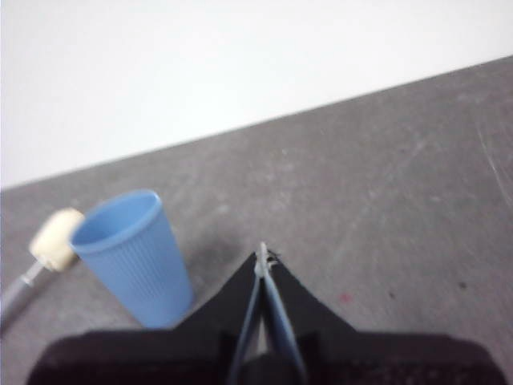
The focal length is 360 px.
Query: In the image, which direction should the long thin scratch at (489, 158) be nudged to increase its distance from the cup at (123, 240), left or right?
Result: right
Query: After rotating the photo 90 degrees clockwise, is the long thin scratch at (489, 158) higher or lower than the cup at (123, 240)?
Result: lower
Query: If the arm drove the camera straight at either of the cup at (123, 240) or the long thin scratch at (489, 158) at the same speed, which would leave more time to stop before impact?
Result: the long thin scratch
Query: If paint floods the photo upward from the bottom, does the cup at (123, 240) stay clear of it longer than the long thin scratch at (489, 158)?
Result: no
